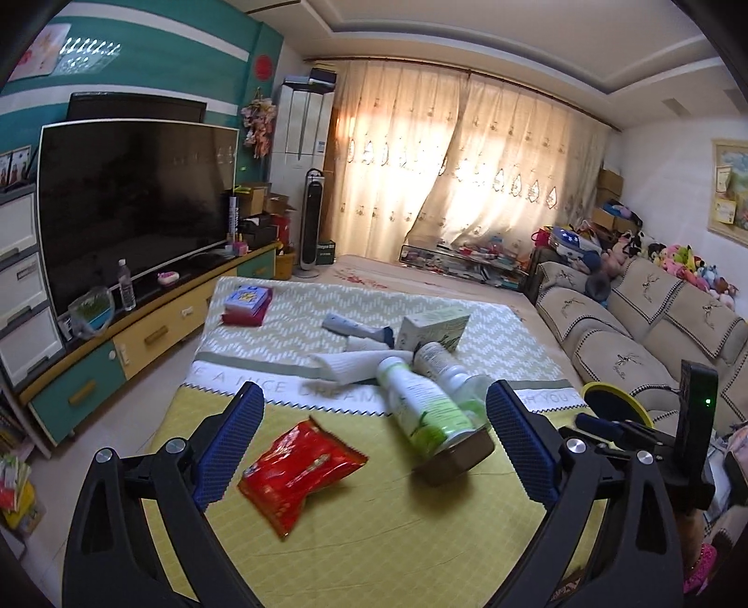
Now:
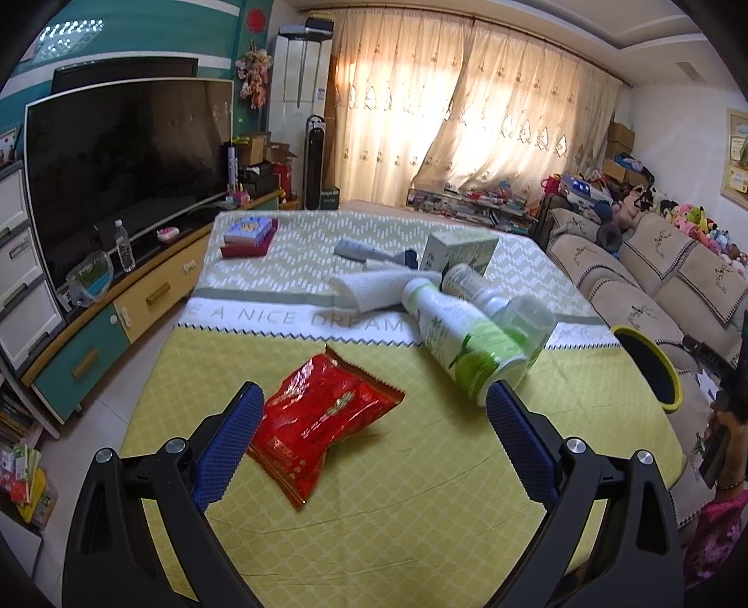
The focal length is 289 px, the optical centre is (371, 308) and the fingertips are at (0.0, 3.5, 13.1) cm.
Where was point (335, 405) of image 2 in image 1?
[313, 464]
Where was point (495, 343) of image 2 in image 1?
[448, 418]
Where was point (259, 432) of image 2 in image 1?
[252, 478]
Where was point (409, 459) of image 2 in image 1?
[372, 508]
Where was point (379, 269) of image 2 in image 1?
[359, 347]
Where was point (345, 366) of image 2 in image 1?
[323, 433]
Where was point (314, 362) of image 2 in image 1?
[299, 427]
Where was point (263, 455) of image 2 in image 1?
[256, 498]
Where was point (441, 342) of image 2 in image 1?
[404, 415]
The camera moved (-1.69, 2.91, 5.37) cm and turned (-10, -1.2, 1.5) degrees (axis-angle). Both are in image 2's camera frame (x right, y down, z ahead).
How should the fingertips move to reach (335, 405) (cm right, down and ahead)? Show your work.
Same point in image 1: (313, 464)
Lens distortion: too large to triangulate
Depth by eye ~ 18.1 cm
Right of the camera ~ -2.4 cm
Down from the camera ~ 6.4 cm
Offset = (right, down, depth) - fingertips = (-2.4, 6.4, 18.1) - (0.0, 3.5, 13.1) = (-2.4, 2.9, 5.0) cm
Between the fingers? no
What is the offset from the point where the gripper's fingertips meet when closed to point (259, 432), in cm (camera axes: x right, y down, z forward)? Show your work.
Same point in image 1: (252, 478)
Lens distortion: too large to triangulate
Depth by eye ~ 16.5 cm
Right of the camera ~ -7.3 cm
Down from the camera ~ 8.1 cm
Offset = (right, down, depth) - fingertips = (-7.3, 8.1, 16.5) - (0.0, 3.5, 13.1) = (-7.3, 4.6, 3.4) cm
Between the fingers? no
